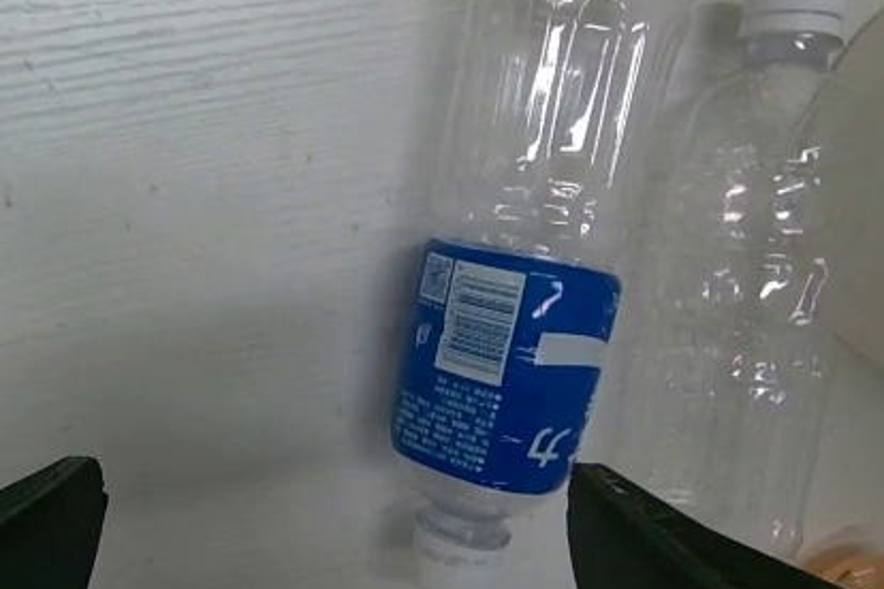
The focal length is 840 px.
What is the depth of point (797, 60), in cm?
26.6
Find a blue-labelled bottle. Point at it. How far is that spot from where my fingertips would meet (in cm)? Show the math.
Where the fingertips would meet: at (329, 480), depth ~ 14.9 cm
Blue-labelled bottle: at (517, 368), depth ~ 24.0 cm
Ahead = object depth - fingertip depth = 24.0 - 14.9 = 9.1 cm
Right of the fingertips ~ 5.1 cm
Down from the fingertips ~ -2.2 cm
Straight-line distance = sqrt(ahead**2 + right**2 + down**2) = sqrt(9.1**2 + 5.1**2 + (-2.2)**2) = 10.7 cm
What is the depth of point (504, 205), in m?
0.248
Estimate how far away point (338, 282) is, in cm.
28.5
